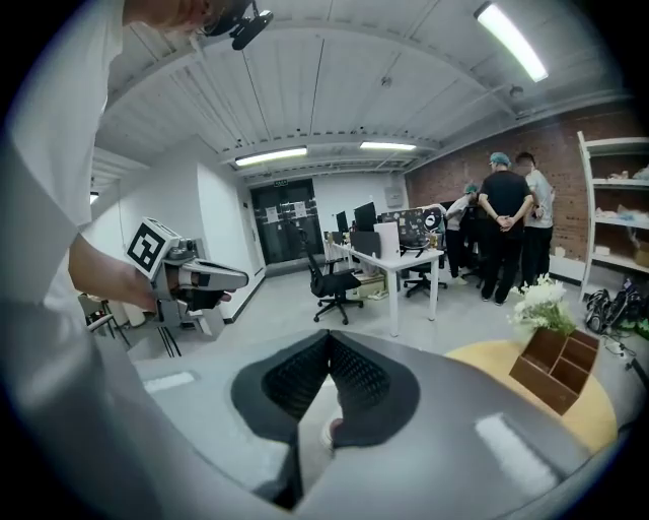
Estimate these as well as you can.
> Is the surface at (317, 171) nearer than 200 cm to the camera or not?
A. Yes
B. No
B
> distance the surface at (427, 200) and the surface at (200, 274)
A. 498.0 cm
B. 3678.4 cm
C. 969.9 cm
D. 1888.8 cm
A
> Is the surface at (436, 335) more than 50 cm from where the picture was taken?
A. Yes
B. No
A
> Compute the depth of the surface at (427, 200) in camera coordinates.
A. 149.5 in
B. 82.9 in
A
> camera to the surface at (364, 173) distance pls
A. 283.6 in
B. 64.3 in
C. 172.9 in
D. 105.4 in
C
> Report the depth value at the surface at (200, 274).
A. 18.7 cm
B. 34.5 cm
A
